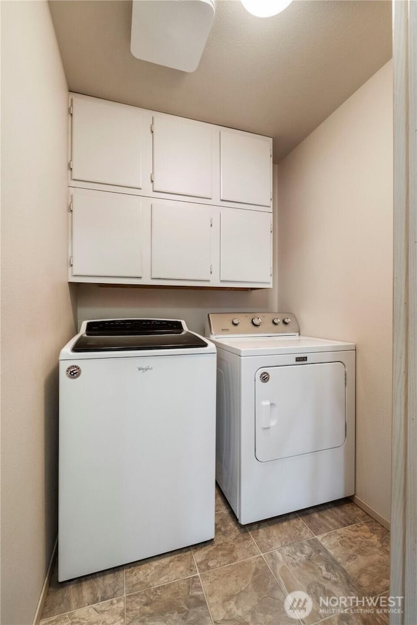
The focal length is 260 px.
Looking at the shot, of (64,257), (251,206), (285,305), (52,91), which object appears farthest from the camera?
(285,305)

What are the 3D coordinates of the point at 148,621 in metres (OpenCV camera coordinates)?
(-0.22, 1.16, 0.98)

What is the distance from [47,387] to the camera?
1.16 metres

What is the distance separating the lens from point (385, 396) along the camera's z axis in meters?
1.44

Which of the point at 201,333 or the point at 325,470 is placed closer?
the point at 325,470

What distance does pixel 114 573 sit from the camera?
46.1 inches

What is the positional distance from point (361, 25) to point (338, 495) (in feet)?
8.16

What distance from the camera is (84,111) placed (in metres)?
1.60

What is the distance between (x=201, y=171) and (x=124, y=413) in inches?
63.9

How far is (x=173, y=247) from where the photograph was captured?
1803 millimetres

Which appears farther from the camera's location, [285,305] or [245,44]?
[285,305]

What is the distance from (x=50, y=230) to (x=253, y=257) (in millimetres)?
1328

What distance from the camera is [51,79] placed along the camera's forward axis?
1.20m

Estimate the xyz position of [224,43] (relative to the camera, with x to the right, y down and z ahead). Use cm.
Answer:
(8, -135, 132)

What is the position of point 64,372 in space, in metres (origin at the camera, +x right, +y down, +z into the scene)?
(-0.61, 0.25, 1.10)

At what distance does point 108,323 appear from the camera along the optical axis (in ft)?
5.58

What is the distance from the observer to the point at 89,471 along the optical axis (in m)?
1.13

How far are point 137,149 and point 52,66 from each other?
552mm

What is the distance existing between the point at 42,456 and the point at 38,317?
0.58 metres

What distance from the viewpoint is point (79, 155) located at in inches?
62.4

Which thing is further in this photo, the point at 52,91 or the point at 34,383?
the point at 52,91

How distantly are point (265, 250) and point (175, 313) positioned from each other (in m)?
0.89

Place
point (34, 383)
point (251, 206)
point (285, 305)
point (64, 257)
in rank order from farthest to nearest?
point (285, 305) > point (251, 206) > point (64, 257) > point (34, 383)
